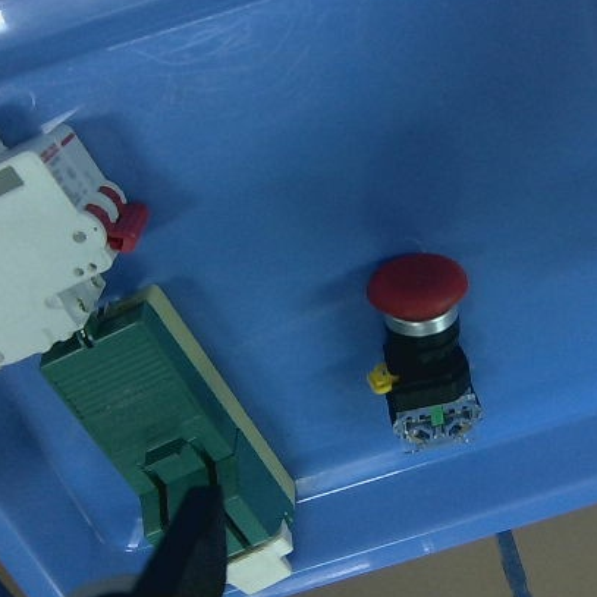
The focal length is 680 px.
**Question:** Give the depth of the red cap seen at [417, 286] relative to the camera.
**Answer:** around 23.7 cm

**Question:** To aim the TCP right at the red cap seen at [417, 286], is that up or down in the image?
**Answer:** up

